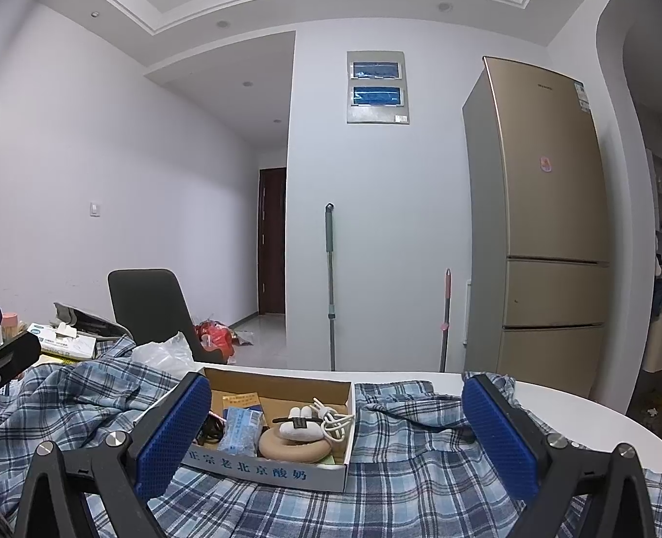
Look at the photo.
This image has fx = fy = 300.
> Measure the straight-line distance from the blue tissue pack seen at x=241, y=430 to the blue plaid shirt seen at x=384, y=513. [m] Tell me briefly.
It comes to 0.172 meters.
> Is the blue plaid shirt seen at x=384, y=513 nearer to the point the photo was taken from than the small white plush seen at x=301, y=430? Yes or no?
yes
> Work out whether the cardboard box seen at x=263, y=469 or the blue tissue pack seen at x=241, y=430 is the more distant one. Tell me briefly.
Probably the blue tissue pack.
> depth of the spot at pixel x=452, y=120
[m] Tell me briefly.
I'd say 1.376 meters.
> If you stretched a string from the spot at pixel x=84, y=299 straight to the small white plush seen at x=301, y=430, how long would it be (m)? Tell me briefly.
That's roughly 1.901 meters.
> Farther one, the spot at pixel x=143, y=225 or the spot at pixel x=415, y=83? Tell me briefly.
That's the spot at pixel x=143, y=225.
